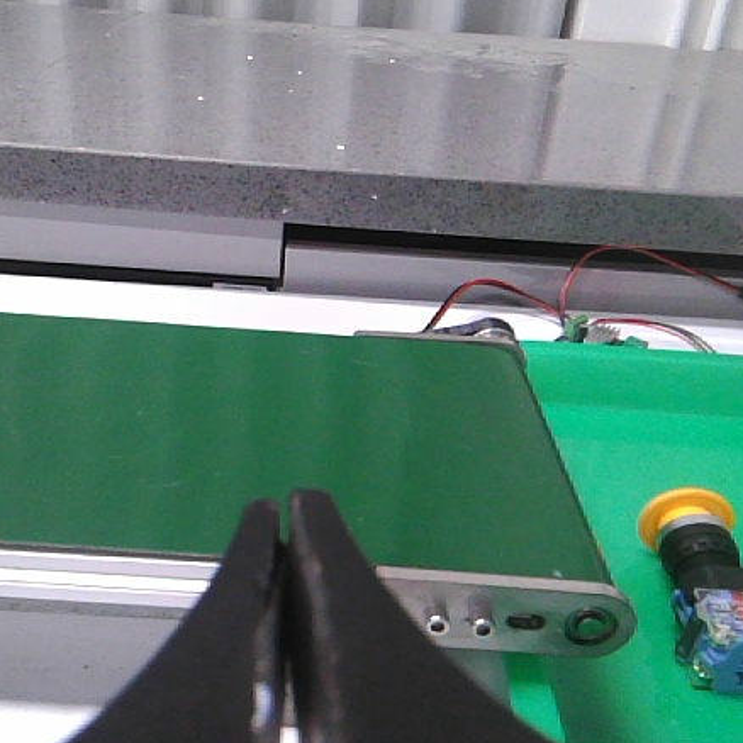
> Forward distance along the tool axis, fingertips to the button seen at (718, 582) in cm? Number only.
14.7
> Move the end effector until it points at the button seen at (718, 582) — how far in each direction, sideways and vertical in cm? Number only. Positive means right and up.
[15.3, -11.6]
> For alignment with the belt seen at (117, 438), what lateral step should the arm take in cm? Number only. Use signs: + is right.
-6.2
> After a 9 cm push forward along its pointing axis, is the end effector still shy of the belt seen at (117, 438)? Write 1 for yes and 0 for no.
1
